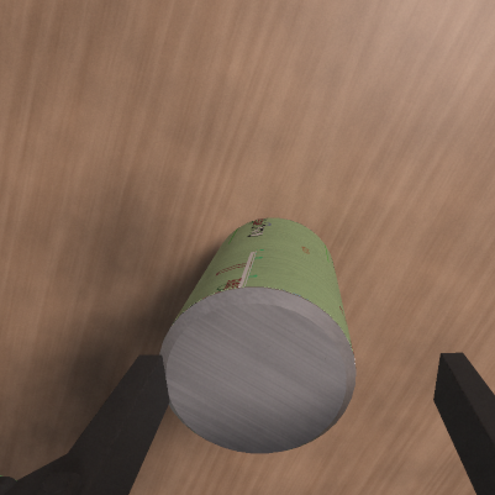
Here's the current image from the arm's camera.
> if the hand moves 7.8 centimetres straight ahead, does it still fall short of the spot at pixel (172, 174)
yes
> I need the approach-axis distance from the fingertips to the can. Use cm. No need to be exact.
1
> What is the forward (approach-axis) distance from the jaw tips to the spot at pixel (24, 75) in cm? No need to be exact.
12
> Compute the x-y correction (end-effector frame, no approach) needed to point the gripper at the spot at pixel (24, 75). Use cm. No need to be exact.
left by 14 and up by 10
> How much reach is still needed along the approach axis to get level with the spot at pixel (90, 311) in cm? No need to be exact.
12
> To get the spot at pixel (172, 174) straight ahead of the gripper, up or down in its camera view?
up
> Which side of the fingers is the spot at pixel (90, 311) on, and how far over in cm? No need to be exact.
left by 14
